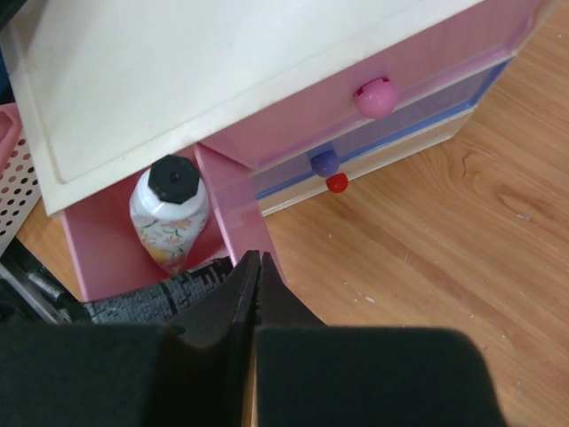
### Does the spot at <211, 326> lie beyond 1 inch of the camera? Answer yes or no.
Yes.

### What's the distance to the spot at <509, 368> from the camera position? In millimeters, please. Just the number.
332

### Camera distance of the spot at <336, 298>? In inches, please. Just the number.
14.5

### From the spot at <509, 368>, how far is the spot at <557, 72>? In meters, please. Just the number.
0.261

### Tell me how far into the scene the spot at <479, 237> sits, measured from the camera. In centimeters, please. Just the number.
34.4

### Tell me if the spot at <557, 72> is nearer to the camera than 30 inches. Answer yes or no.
Yes.

